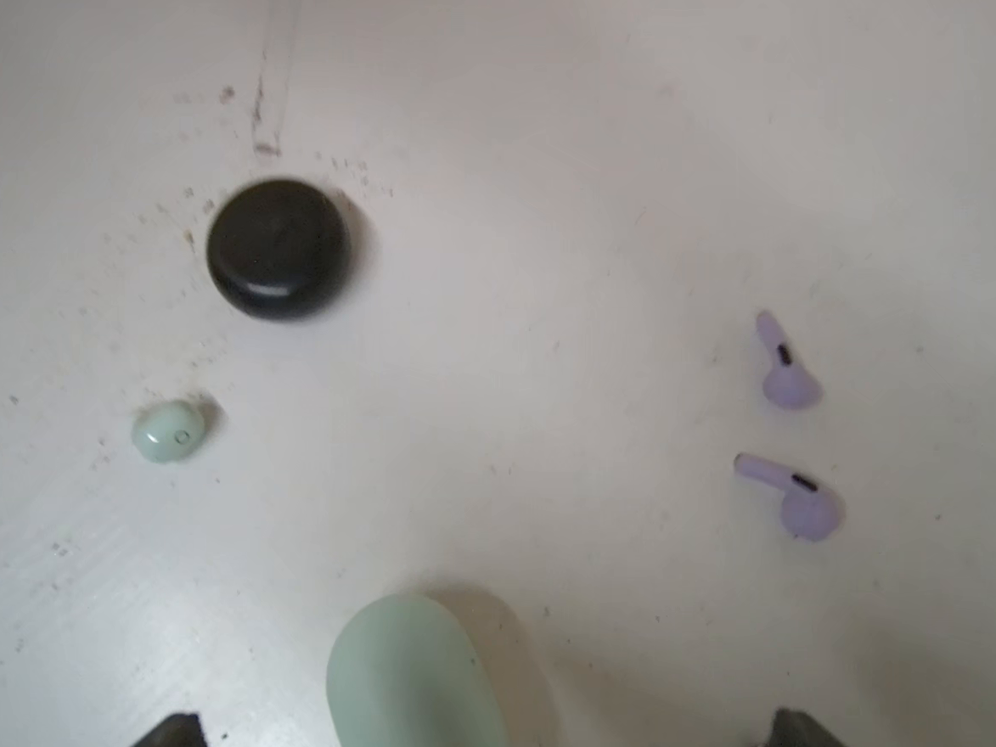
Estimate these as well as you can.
Q: Pushing the mint bud rightward: does that bring it nearer the image centre?
(A) yes
(B) no
A: (A)
Q: In a list sorted by decreasing x-coordinate, would an object exactly at the image centre come after or before the mint bud?
(A) after
(B) before
A: (B)
